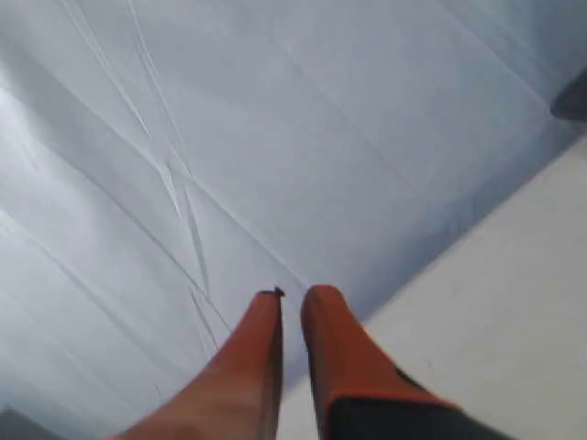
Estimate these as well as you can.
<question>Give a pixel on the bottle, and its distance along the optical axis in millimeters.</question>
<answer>Bottle not found.</answer>
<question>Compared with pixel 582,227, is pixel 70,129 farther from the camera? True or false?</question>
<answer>True.</answer>
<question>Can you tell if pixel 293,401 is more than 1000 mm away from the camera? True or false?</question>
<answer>False.</answer>
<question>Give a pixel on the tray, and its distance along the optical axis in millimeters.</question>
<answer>No tray in view.</answer>
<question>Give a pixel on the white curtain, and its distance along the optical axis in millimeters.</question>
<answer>276,137, 730 mm</answer>
